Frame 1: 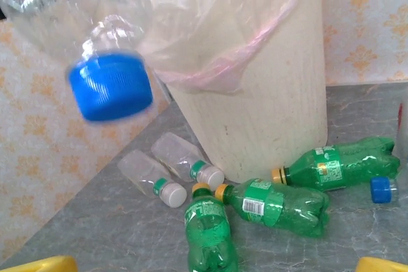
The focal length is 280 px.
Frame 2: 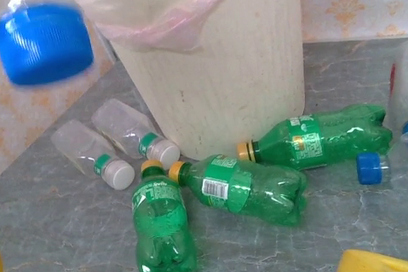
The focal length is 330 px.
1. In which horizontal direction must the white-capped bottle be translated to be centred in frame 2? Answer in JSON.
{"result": "right"}
